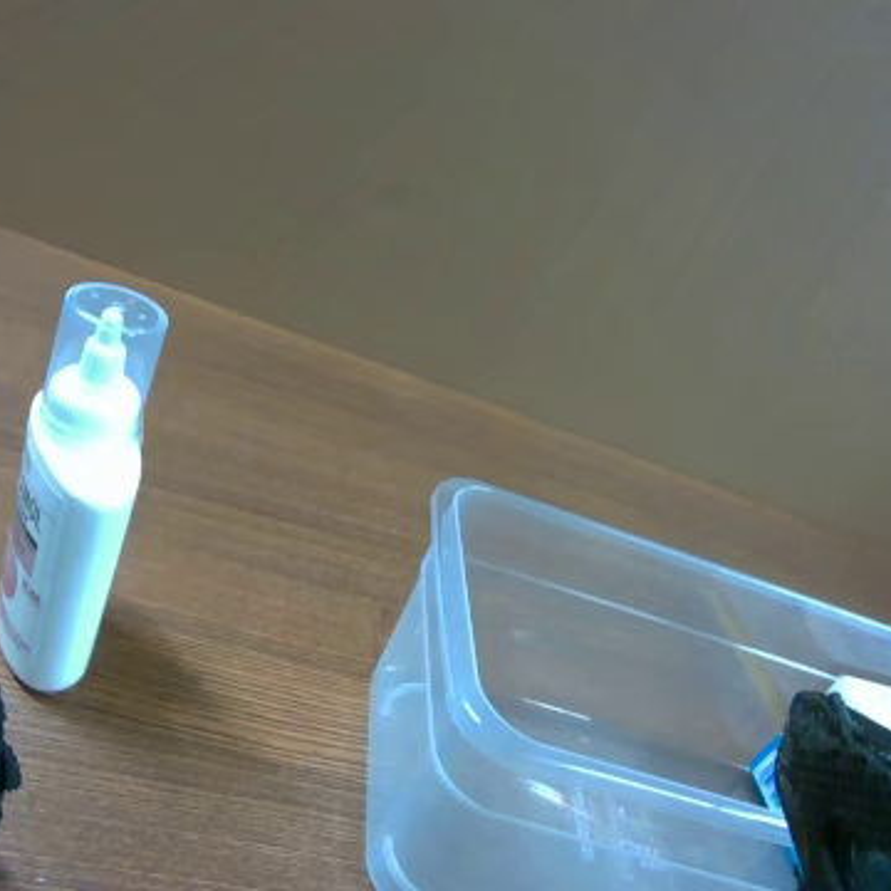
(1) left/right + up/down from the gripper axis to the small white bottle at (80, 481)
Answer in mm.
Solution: left 93 mm / down 40 mm
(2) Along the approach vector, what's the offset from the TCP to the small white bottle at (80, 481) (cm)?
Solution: 13.6 cm
